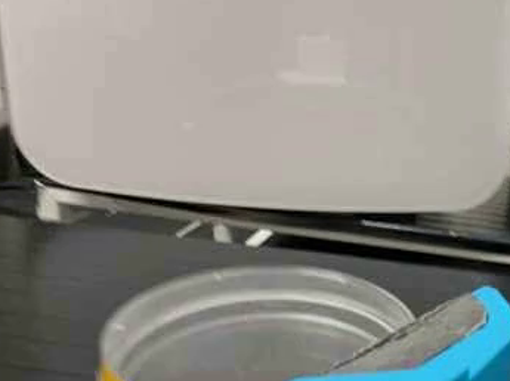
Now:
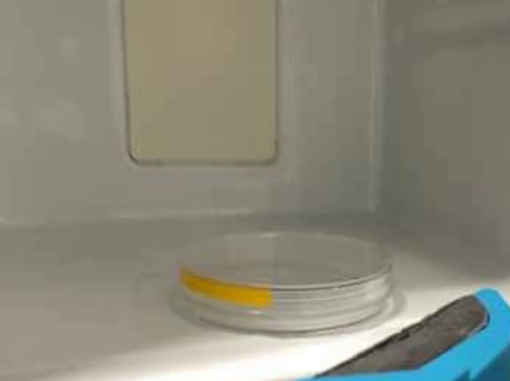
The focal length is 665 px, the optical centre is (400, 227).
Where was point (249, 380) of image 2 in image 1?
out of view
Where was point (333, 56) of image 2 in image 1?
out of view
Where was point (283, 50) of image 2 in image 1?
out of view
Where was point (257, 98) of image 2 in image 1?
out of view
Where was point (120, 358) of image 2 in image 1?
out of view
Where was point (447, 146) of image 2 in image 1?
out of view
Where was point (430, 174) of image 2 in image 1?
out of view
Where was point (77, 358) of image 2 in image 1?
out of view
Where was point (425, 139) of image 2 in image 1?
out of view
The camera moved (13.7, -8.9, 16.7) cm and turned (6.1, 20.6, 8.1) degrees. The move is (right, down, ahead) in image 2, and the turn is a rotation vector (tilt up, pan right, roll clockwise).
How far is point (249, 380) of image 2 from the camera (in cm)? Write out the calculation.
In image 1: out of view, so can't triangulate
Estimated depth ≈ 23.8 cm
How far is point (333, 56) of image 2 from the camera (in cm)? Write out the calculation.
In image 1: out of view, so can't triangulate
Estimated depth ≈ 46.1 cm
